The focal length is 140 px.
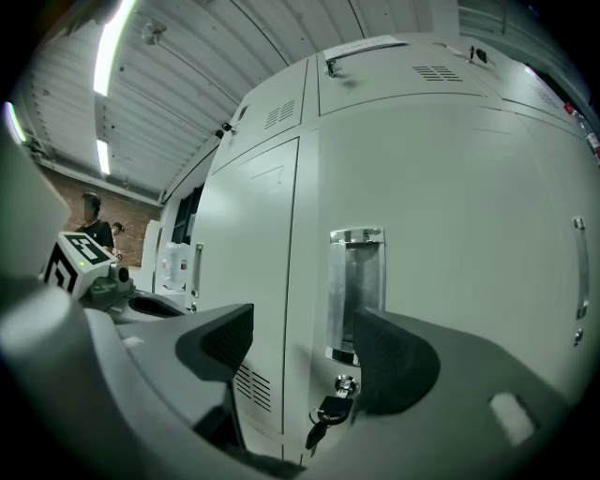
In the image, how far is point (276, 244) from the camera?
0.154 metres

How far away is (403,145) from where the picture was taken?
10.6 cm

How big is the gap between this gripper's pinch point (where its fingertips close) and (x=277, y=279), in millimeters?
43

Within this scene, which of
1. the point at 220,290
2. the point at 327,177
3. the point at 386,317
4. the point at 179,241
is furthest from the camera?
the point at 179,241

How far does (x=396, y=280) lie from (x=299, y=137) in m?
0.208

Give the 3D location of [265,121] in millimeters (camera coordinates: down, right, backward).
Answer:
(-240, -76, -240)

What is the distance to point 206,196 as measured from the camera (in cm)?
28.9

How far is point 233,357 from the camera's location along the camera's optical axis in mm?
55

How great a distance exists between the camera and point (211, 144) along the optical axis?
5.260ft

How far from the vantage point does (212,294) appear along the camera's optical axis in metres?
0.199

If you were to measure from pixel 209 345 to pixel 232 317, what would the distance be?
19mm

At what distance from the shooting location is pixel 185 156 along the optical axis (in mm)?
1886

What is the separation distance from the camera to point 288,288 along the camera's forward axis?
0.136 meters

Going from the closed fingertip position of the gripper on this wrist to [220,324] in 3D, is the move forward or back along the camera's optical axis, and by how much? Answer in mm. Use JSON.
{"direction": "back", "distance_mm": 56}

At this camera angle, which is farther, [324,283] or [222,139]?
[222,139]

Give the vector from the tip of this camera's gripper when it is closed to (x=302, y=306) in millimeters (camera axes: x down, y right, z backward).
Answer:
(11, 7, -18)

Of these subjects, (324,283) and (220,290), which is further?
(220,290)

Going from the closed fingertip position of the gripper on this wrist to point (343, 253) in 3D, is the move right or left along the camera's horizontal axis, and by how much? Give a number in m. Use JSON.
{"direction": "right", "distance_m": 0.041}

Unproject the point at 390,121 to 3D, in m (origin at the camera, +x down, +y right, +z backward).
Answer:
(-0.129, 0.097, -0.116)

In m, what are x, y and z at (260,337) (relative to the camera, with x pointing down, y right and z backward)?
(0.114, -0.049, -0.139)

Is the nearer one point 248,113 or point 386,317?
point 386,317

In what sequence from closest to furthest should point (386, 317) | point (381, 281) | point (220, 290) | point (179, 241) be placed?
point (386, 317), point (381, 281), point (220, 290), point (179, 241)

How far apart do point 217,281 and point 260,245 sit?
0.355ft

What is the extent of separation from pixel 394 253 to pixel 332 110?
20.6 cm

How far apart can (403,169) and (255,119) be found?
0.340m

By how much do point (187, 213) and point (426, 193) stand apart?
3309 mm

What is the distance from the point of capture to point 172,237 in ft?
8.752
